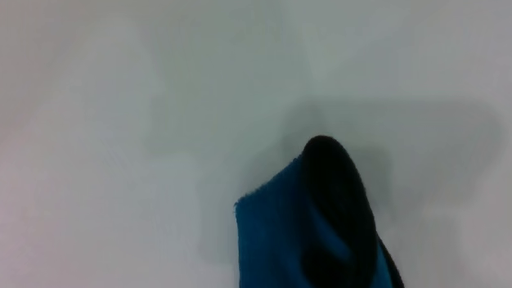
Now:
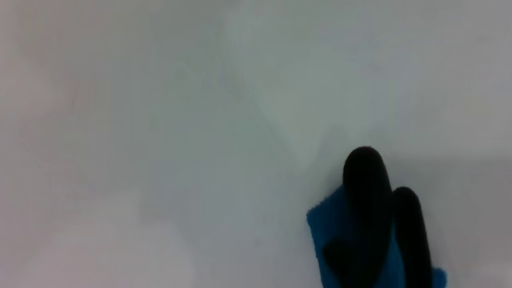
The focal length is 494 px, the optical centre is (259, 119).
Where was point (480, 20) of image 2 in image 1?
out of view
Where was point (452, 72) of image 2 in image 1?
out of view
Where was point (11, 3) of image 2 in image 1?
out of view
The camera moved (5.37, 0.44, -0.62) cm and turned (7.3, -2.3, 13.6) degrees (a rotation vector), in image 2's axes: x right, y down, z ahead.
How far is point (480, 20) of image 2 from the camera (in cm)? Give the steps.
In image 1: out of view, so can't triangulate
Depth ≈ 24.4 cm
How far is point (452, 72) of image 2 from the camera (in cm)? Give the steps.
In image 1: out of view, so can't triangulate
Depth ≈ 23.7 cm
